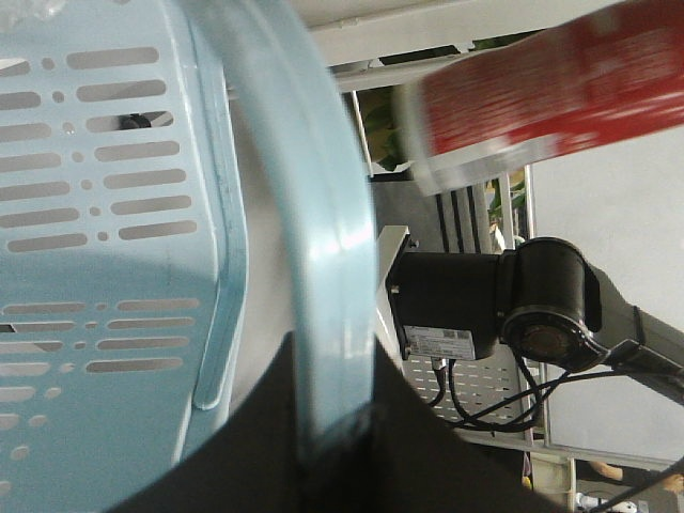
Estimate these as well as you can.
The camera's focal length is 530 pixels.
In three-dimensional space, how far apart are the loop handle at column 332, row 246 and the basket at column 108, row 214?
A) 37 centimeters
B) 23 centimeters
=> B)
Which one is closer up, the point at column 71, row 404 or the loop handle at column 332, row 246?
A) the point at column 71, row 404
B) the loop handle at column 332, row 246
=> B)
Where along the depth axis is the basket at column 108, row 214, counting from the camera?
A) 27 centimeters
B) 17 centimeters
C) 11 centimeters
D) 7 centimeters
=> A)
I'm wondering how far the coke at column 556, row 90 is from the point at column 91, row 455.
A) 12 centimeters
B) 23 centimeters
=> B)
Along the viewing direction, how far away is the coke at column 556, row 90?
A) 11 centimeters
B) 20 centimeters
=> B)
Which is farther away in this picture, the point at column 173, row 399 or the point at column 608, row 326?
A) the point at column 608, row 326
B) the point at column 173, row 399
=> A)
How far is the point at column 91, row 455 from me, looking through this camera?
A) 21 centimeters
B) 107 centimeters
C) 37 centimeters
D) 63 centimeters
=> A)
